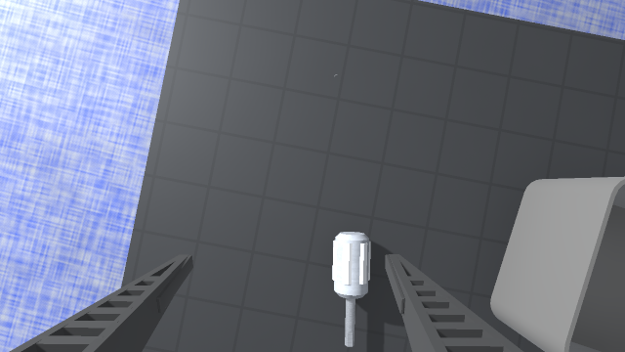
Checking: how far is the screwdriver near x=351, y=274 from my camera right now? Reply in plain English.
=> 8.9 inches, roughly.
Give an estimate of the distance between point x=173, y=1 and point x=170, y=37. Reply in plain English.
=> approx 1.0 inches
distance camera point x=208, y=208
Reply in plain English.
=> I'd say 9.8 inches.
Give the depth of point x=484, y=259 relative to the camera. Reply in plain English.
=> Somewhere near 9.9 inches.
